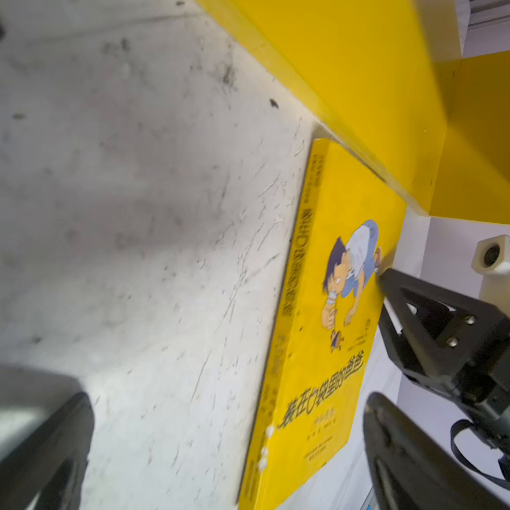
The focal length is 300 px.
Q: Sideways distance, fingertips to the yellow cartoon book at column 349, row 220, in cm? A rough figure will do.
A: right by 8 centimetres
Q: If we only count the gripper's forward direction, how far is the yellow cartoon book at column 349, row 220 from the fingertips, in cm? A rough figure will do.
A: around 12 centimetres
